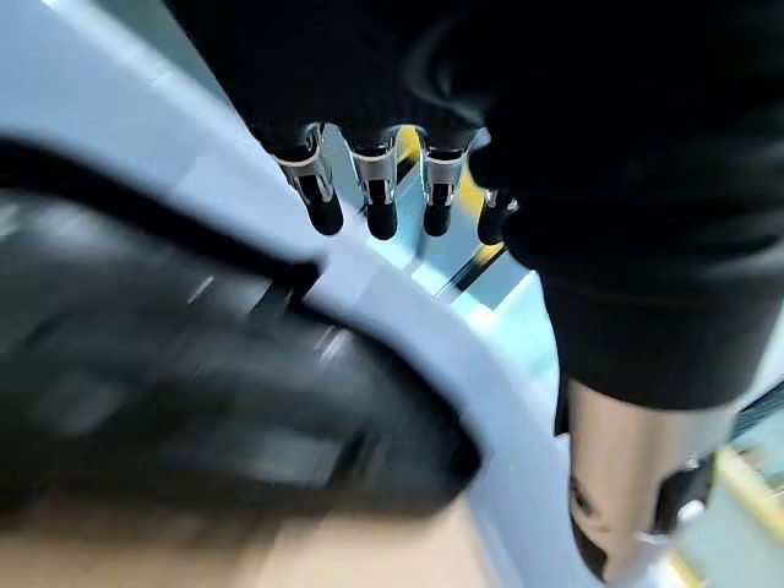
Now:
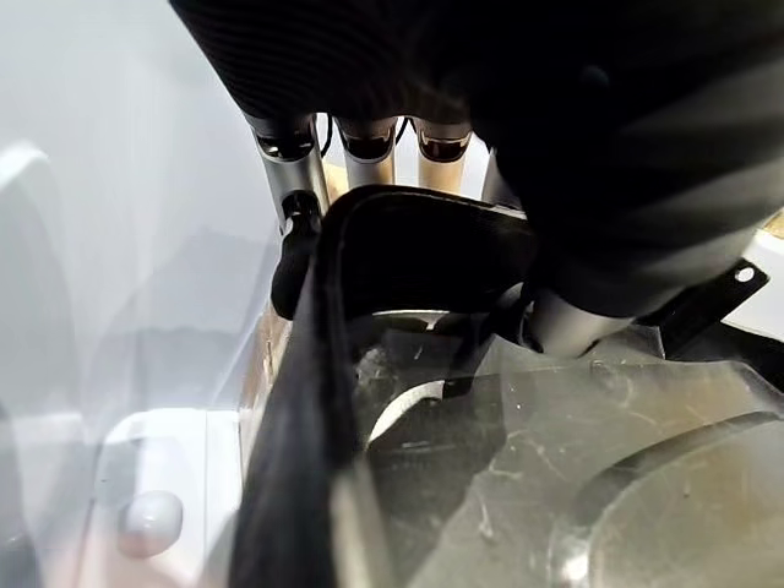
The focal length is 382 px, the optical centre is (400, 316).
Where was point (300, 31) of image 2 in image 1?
on the gripper
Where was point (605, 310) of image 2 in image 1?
on the gripper
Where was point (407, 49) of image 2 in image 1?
on the gripper
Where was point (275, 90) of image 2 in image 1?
on the gripper
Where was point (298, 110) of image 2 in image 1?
on the gripper
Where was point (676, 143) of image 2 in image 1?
on the gripper
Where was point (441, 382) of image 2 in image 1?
out of view
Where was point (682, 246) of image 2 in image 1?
on the gripper
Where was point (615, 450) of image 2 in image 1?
out of view
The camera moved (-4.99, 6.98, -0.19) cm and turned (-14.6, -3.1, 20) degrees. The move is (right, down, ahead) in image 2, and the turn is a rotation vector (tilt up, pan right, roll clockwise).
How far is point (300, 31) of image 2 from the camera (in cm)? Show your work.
In image 1: it moves with the camera, so can't triangulate
Estimated depth ≈ 6.5 cm
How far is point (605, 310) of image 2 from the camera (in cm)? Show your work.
In image 1: it moves with the camera, so can't triangulate
Estimated depth ≈ 8.2 cm
